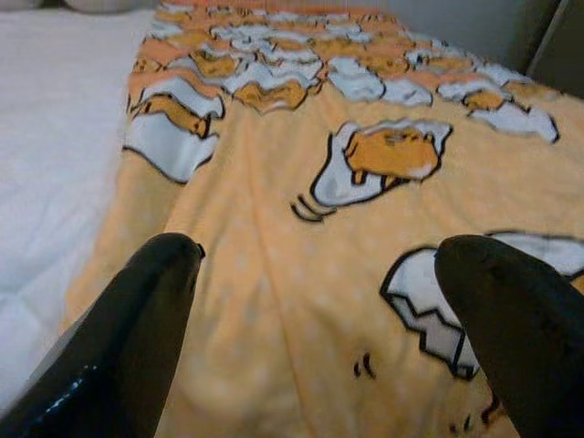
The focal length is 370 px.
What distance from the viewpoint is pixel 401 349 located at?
0.283 meters

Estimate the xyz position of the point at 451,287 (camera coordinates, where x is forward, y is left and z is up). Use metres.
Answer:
(0.097, -0.043, -0.018)

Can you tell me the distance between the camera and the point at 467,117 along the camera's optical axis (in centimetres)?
52.4

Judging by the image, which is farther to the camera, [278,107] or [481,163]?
[278,107]

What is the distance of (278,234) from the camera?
0.986 feet

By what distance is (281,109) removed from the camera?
51.0 centimetres

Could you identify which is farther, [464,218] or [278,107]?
[278,107]

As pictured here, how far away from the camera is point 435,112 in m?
0.533

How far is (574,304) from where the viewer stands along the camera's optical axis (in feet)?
0.212

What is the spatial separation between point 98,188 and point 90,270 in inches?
5.22

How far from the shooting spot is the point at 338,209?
334 millimetres

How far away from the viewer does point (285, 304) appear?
0.897 ft

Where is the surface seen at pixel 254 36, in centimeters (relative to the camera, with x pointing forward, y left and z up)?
(86.6, 8.6, 43.1)

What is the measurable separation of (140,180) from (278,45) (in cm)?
62.4

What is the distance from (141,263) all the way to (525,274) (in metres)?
0.078

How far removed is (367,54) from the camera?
796 millimetres

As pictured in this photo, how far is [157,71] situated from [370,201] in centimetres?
46.7

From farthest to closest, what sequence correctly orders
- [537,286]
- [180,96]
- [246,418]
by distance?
1. [180,96]
2. [246,418]
3. [537,286]

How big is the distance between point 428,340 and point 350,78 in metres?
0.494

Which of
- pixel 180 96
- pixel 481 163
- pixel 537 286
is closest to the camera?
pixel 537 286

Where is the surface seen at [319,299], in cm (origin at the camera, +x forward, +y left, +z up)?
(27.9, -2.2, -6.1)

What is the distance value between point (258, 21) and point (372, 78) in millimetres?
507

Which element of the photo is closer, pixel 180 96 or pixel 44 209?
pixel 44 209
